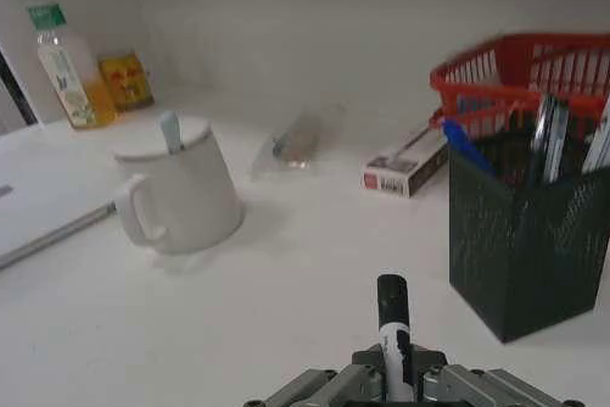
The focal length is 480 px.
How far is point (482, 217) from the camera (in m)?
0.276
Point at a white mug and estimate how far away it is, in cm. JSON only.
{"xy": [179, 187], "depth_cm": 39.3}
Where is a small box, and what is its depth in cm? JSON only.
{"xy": [408, 162], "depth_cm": 47.6}
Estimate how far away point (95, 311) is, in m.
0.370
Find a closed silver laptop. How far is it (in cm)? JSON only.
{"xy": [24, 200], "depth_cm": 52.3}
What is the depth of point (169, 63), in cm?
89.5
